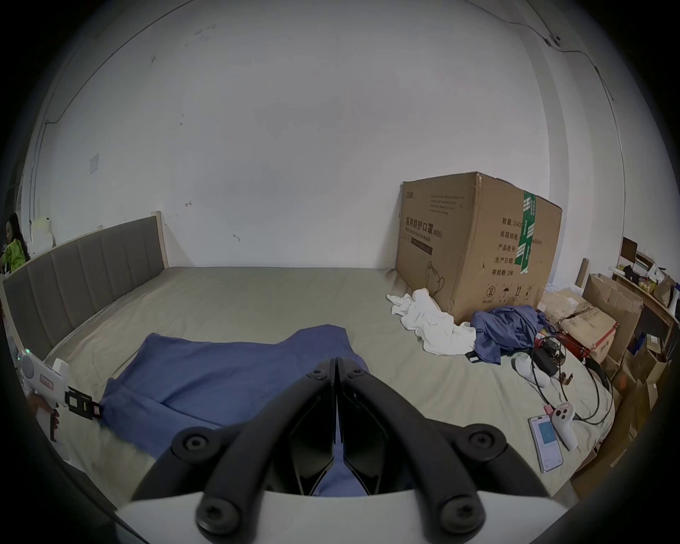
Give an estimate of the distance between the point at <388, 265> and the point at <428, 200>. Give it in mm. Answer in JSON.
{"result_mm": 504}
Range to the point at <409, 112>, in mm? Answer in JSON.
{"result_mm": 844}
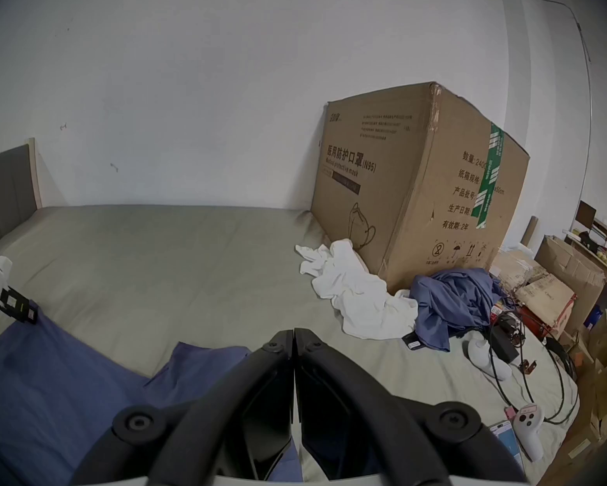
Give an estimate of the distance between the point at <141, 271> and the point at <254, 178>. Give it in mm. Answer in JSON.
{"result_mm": 612}
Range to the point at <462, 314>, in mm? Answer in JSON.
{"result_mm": 404}
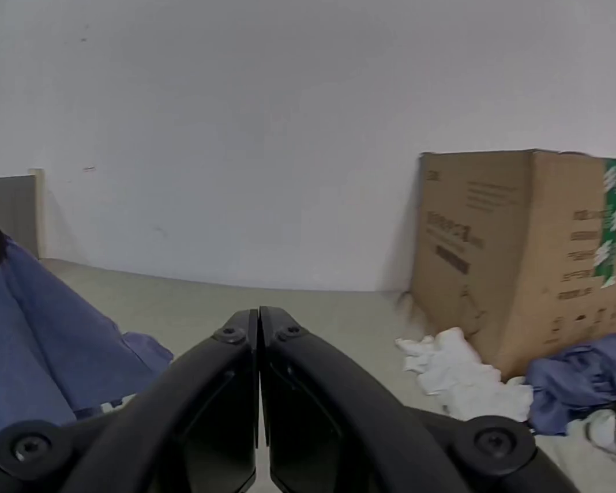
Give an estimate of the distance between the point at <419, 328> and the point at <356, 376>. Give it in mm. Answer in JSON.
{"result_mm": 911}
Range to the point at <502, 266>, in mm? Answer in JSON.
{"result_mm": 619}
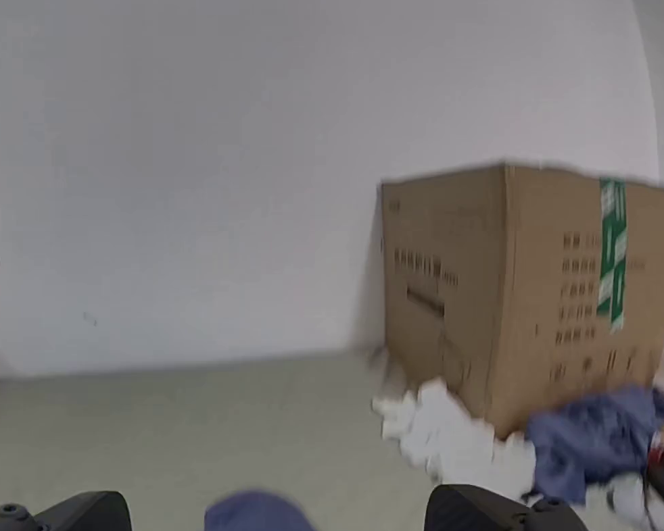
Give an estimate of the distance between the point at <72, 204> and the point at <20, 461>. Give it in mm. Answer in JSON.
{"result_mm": 749}
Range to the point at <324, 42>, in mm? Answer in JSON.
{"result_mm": 1052}
